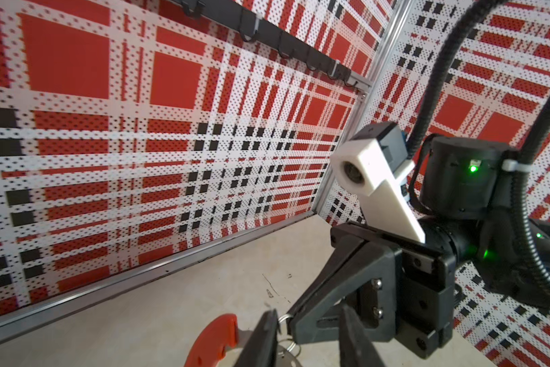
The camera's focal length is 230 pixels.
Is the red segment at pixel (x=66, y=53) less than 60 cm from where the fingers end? Yep
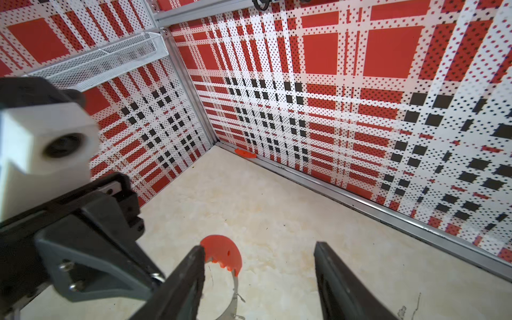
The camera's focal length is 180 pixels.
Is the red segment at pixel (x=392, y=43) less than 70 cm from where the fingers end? Yep
